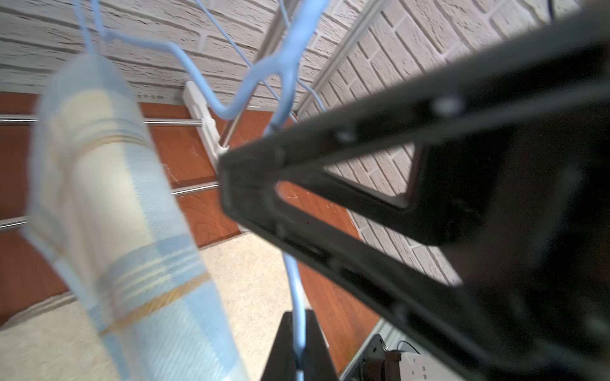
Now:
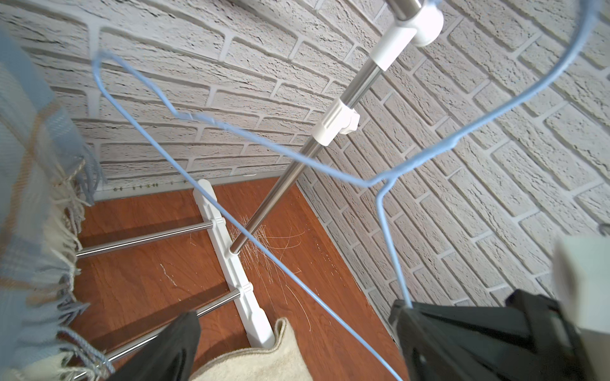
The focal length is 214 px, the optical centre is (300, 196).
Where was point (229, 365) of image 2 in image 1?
[225, 252]
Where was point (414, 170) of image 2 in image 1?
hidden
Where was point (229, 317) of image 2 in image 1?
[227, 219]
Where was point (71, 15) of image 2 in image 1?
out of view
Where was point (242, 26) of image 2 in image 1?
out of view
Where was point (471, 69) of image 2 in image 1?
out of view
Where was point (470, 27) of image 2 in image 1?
out of view
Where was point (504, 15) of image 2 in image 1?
out of view
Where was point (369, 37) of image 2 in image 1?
out of view
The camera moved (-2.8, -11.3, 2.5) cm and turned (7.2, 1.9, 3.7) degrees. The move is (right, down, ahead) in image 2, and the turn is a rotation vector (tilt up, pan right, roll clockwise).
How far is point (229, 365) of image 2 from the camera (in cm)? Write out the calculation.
In image 1: (225, 252)
Lens distortion: small, but non-square pixels can throw off triangulation
Depth by eye ~ 37.4 cm
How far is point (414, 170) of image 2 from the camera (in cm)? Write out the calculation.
In image 1: hidden, so can't triangulate
Depth by eye ~ 59.5 cm
